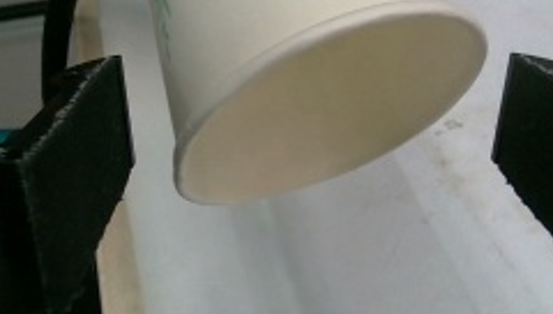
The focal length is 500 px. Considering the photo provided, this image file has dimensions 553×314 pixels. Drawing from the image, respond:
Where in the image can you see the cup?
(305, 19)

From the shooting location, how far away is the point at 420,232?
0.214m

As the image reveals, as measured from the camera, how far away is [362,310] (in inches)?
7.61

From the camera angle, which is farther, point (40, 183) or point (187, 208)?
point (187, 208)

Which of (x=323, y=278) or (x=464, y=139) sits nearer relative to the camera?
(x=323, y=278)

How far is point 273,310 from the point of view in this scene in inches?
7.64

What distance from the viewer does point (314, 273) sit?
203 mm

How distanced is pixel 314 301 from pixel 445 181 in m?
0.083

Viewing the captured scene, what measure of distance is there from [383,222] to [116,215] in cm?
11.6

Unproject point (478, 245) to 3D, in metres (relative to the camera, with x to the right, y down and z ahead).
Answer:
(0.083, 0.036, 0.209)

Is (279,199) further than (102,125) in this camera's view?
Yes

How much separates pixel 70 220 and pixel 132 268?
0.131 meters

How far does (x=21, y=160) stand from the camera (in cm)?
7.1

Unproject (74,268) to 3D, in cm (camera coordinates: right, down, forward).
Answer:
(-3.3, 1.8, 8.4)

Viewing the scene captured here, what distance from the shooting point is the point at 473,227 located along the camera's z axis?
0.215 metres

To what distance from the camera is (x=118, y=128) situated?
0.336 feet

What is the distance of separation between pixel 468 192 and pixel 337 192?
0.058 metres

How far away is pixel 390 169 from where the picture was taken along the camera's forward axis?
0.769ft
